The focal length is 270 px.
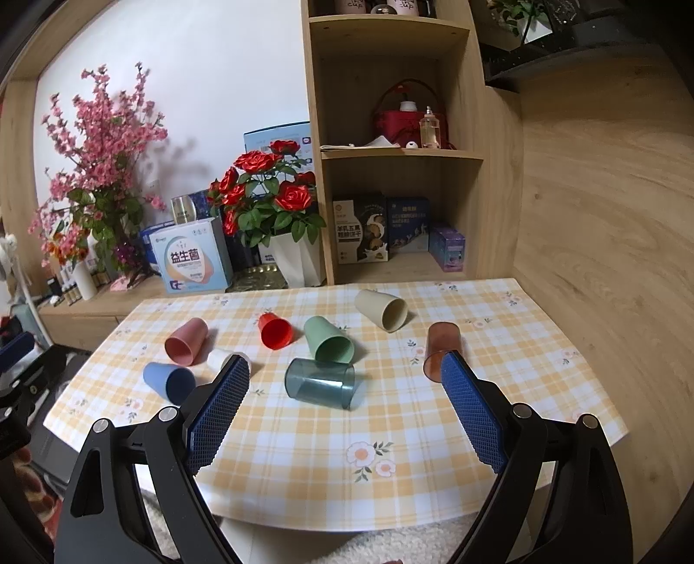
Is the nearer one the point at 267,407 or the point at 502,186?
the point at 267,407

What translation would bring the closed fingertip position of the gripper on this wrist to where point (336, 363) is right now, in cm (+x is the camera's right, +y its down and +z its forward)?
(-0.9, 7.2, 24.6)

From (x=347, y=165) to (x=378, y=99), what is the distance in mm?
266

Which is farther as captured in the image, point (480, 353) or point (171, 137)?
point (171, 137)

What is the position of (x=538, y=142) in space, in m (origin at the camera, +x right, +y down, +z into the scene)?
(0.465, -0.347, 0.436)

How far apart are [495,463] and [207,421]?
9.3 cm

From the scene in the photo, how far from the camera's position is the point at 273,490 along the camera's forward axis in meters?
0.252

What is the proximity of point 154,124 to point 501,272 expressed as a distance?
4.227 feet

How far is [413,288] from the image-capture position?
67.8 cm

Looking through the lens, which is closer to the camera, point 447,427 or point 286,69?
point 447,427

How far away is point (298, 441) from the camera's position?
322mm

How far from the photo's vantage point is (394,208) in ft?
2.870

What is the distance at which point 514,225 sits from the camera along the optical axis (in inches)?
24.01

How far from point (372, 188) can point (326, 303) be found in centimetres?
49.3

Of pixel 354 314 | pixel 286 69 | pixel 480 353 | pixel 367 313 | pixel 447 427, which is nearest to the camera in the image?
pixel 447 427

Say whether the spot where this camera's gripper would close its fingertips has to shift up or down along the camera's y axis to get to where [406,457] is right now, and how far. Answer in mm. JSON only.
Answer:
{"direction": "down", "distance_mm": 179}

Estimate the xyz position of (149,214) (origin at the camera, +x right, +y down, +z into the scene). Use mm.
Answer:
(-897, -343, 975)

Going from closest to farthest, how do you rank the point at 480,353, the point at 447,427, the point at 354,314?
the point at 447,427
the point at 480,353
the point at 354,314

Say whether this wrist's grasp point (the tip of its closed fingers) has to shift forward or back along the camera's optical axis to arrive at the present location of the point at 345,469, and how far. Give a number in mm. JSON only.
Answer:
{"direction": "forward", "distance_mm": 151}

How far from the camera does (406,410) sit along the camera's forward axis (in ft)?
1.165

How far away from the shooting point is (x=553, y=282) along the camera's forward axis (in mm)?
481

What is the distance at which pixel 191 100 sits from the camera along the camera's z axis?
747 mm

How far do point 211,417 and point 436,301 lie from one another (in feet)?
1.968

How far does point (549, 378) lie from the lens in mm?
347

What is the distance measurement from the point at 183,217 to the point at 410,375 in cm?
87.7

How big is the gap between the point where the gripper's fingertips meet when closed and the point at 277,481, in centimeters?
25.9

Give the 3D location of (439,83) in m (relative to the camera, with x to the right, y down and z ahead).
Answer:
(0.325, -0.692, 0.664)
